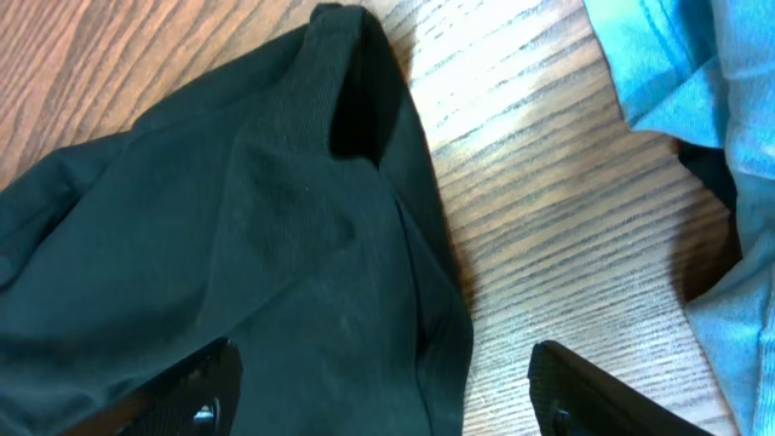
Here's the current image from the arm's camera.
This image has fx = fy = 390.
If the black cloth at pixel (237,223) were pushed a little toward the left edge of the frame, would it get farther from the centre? yes
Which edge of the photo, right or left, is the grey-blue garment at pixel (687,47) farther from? left
